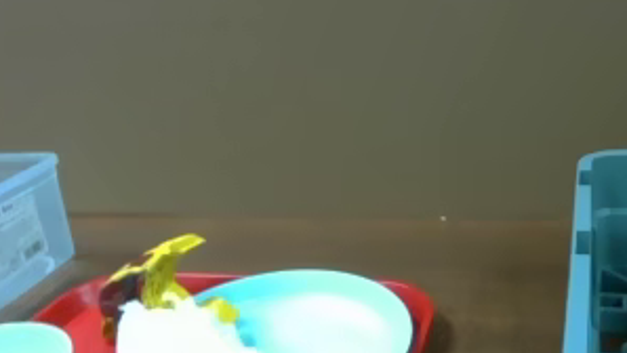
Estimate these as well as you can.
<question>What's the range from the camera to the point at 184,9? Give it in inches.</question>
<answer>Roughly 25.4 in.</answer>
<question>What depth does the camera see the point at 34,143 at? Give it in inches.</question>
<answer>Roughly 29.8 in.</answer>
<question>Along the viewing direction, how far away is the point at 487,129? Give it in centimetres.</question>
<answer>Roughly 58.7 cm.</answer>
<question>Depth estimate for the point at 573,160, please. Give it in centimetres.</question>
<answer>Roughly 57.0 cm.</answer>
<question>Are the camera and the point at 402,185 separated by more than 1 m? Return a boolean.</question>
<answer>False</answer>
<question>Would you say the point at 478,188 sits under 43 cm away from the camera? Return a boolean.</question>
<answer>False</answer>
